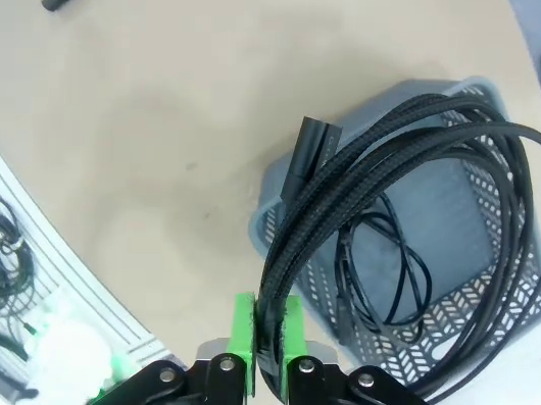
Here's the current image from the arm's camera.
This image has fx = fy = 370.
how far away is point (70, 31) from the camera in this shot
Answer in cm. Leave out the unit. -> 32.1
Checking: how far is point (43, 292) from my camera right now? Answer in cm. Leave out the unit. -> 61.2
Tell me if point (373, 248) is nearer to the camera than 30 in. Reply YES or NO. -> YES
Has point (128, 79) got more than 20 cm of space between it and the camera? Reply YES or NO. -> YES
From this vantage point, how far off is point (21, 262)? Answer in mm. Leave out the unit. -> 569
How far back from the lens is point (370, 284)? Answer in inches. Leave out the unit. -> 17.4
